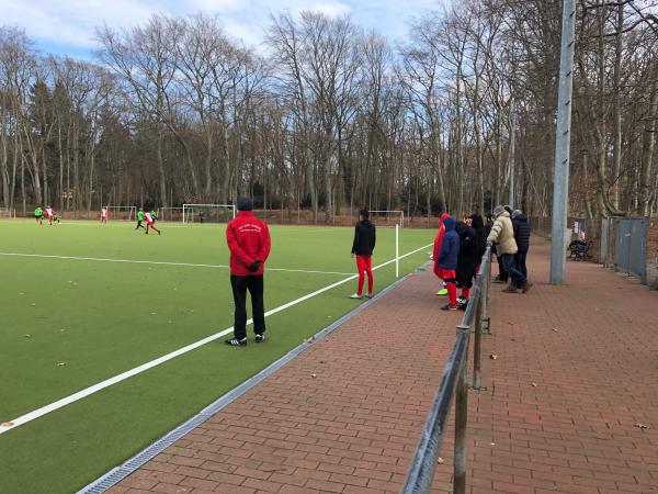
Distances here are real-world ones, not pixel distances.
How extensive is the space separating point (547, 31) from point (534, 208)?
4606cm

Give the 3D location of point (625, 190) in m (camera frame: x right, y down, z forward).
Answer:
(14.42, -2.75, 27.08)

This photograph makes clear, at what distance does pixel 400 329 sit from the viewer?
835 cm

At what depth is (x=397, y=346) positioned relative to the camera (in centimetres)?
733

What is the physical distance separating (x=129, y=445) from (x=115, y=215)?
7096cm

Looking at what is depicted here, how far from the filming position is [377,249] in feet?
82.2

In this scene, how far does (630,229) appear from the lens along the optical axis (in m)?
15.6

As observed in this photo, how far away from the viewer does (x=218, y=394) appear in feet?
17.5

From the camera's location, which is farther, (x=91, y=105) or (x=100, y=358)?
(x=91, y=105)

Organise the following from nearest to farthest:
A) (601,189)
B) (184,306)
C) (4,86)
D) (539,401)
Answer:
(539,401)
(184,306)
(601,189)
(4,86)

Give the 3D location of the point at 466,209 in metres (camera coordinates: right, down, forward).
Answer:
(15.91, -4.37, 64.38)

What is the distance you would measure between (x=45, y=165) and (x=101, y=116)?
33.5ft

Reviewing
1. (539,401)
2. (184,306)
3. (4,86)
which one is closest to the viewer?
(539,401)

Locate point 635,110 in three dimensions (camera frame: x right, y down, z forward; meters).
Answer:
(10.47, -4.66, 19.02)

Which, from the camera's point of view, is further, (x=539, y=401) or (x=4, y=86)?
(x=4, y=86)

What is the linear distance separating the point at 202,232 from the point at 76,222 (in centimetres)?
2477

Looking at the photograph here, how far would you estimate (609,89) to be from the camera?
19484 millimetres

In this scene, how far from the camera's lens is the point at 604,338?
802 cm

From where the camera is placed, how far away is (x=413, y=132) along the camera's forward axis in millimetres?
64000

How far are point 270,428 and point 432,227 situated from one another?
5464 centimetres

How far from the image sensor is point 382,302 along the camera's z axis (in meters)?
10.8

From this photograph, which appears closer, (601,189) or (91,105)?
(601,189)

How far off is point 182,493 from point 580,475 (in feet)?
8.75
